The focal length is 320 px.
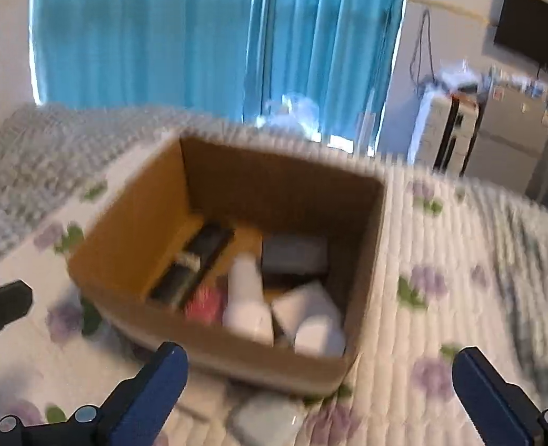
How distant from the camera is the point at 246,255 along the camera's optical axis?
349 millimetres

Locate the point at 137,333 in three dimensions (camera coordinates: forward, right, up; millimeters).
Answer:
(233, -112, -84)

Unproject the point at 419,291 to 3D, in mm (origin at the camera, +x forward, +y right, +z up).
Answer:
(312, 152, -71)

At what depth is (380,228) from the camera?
241mm

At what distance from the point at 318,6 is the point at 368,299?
2.153 meters

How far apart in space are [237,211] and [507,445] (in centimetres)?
35.0

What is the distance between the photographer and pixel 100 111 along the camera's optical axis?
66.2 centimetres

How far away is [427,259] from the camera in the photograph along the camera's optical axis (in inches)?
13.61

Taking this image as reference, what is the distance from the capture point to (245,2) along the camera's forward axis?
5.544 ft

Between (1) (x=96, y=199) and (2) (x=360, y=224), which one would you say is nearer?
(2) (x=360, y=224)

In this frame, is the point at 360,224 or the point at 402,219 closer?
the point at 360,224

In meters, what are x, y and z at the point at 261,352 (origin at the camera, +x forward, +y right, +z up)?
(0.184, -0.009, -0.077)

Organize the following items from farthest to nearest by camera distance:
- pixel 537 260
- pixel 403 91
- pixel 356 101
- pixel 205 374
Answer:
pixel 356 101 → pixel 403 91 → pixel 537 260 → pixel 205 374

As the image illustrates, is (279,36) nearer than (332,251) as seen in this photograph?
No

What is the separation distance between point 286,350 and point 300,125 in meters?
1.553

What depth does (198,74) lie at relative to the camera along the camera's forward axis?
1.584 m

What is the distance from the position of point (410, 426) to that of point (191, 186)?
0.330 m

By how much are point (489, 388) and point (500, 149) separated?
1.773 m

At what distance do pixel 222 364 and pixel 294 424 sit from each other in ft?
0.252

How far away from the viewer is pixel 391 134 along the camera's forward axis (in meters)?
1.976

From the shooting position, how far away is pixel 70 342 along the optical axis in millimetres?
255

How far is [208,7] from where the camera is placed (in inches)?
55.63

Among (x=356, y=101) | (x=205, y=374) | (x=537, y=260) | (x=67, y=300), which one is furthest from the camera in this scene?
(x=356, y=101)
